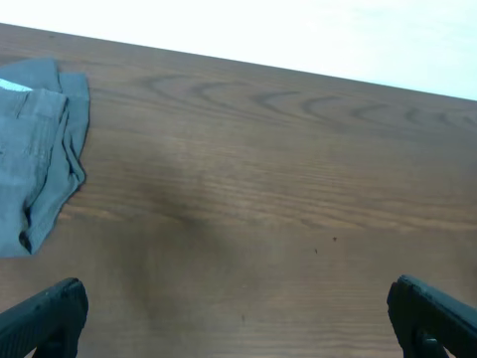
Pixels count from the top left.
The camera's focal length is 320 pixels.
**Robot self-check: advance 50 centimetres in gripper direction; still short of the grey cloth at (x=1, y=135)?**
Nope

